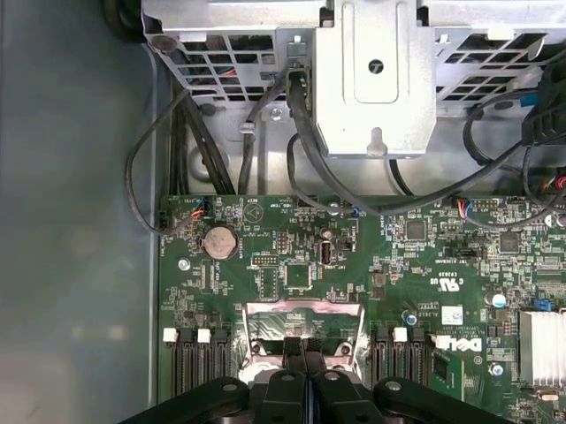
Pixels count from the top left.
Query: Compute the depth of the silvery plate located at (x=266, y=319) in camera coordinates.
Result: 20.6 cm
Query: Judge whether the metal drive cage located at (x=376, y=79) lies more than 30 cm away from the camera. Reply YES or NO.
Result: NO
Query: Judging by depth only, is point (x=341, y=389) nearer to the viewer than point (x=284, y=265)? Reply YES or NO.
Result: YES
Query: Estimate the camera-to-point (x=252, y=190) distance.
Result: 23.9 cm
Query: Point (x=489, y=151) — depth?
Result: 23.3 cm
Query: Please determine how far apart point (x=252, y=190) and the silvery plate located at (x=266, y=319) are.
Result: 8.5 cm
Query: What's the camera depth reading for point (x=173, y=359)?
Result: 21.8 cm
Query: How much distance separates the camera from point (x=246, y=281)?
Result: 22.2 cm
